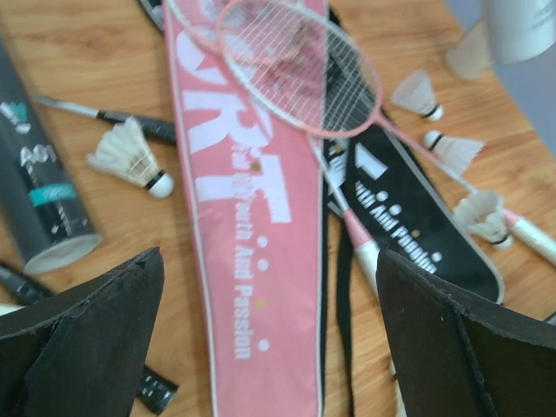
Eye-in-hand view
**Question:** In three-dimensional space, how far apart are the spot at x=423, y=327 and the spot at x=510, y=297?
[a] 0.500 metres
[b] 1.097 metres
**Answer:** [a] 0.500 metres

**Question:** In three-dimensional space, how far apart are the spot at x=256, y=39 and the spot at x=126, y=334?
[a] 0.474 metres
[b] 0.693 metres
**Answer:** [a] 0.474 metres

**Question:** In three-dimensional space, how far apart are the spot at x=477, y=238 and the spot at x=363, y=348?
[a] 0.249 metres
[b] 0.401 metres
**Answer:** [a] 0.249 metres

